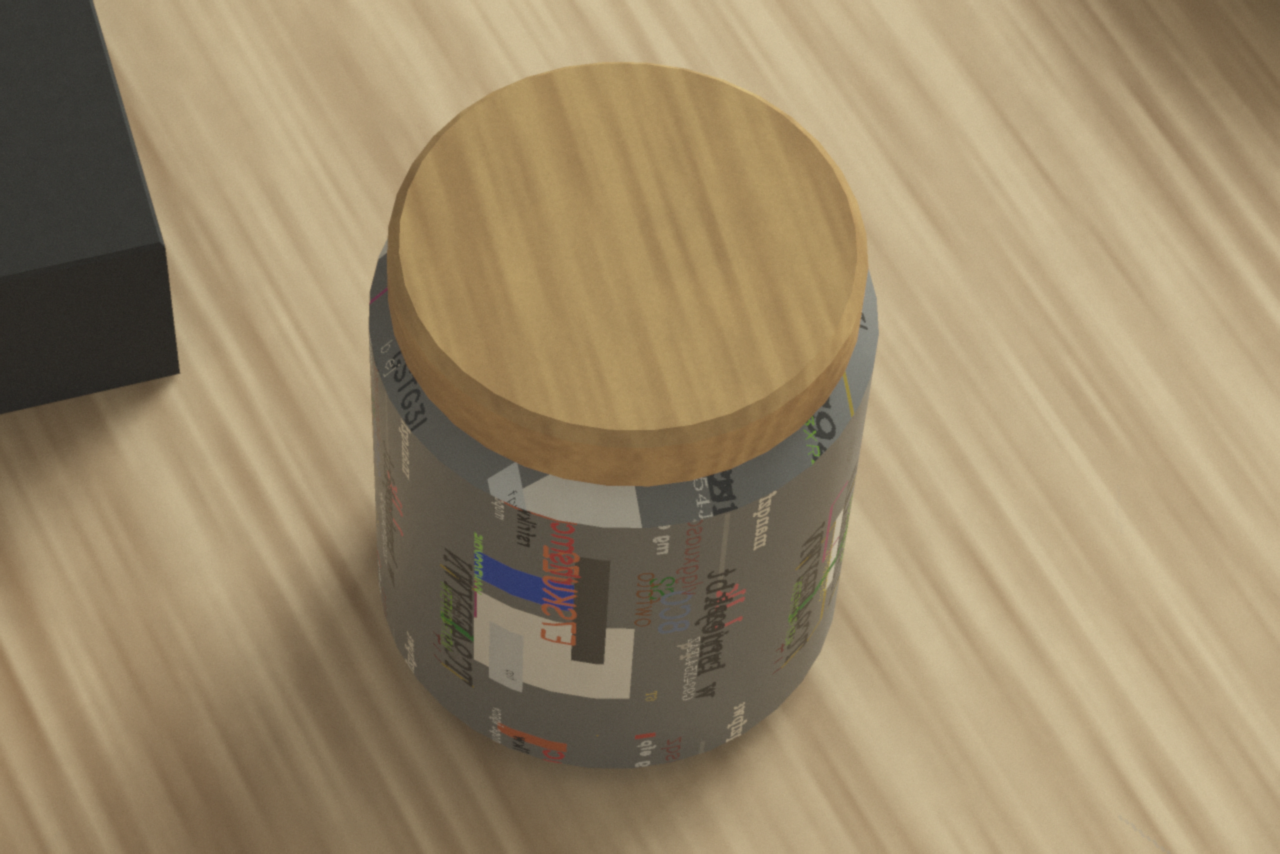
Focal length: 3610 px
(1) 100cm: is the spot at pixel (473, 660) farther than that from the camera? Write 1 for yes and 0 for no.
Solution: 0
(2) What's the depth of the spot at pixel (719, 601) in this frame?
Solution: Depth: 60.3cm.
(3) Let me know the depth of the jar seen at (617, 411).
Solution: The jar seen at (617, 411) sits about 56.6cm away.
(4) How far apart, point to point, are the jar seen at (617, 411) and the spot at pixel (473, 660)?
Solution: approx 7.9cm
